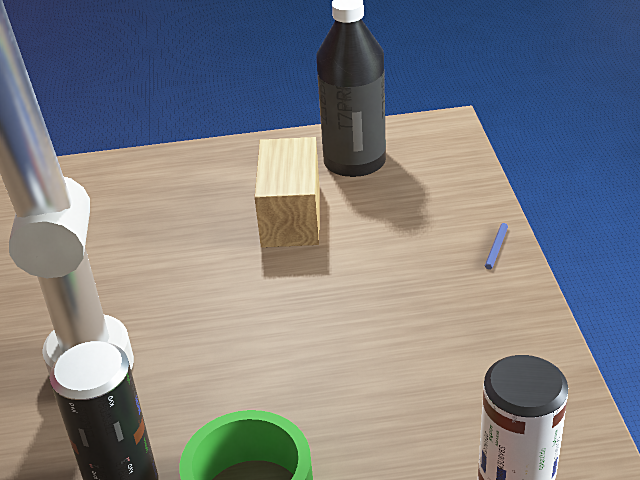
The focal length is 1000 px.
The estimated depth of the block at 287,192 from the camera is 93.1 centimeters.
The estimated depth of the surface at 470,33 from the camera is 257.7 centimeters.
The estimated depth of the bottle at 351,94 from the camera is 98.6 centimeters.
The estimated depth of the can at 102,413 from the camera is 66.5 centimeters.
